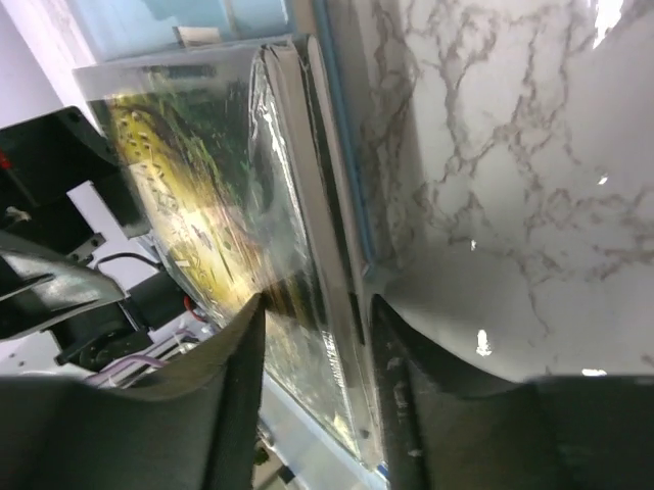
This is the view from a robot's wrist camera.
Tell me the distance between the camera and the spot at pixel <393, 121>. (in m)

I'd estimate 0.098 m.

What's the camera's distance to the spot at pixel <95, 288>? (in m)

About 0.205 m from the camera.

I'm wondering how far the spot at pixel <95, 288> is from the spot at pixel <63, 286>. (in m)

approx 0.017 m

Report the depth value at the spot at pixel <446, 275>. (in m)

Close to 0.113 m.

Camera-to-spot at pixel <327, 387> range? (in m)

That's 0.146 m.

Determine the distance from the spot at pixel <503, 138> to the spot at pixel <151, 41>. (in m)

Roughly 0.153 m in a straight line.

